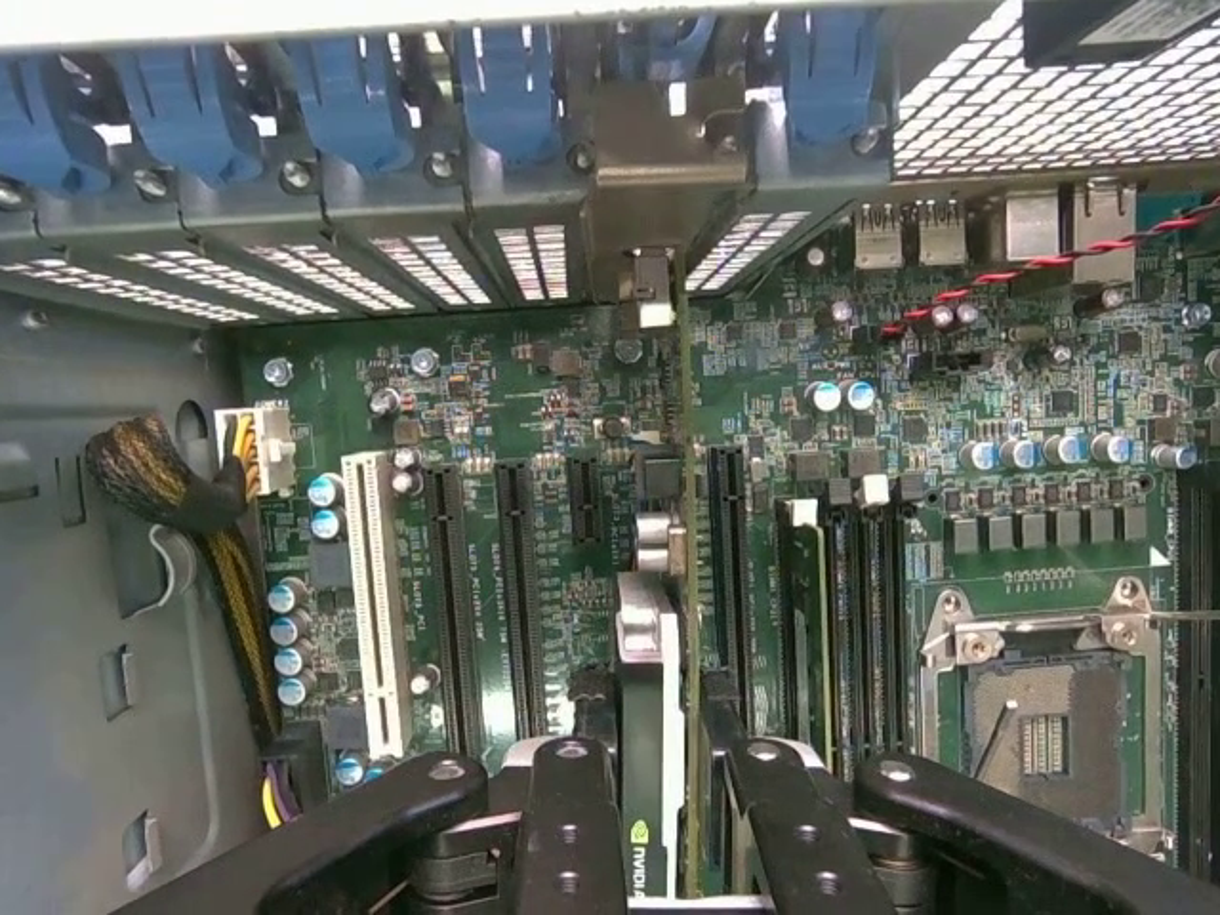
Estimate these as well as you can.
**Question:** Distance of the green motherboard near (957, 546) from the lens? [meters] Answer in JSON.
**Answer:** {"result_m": 0.221}

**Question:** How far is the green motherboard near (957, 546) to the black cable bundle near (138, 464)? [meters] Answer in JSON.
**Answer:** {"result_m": 0.211}

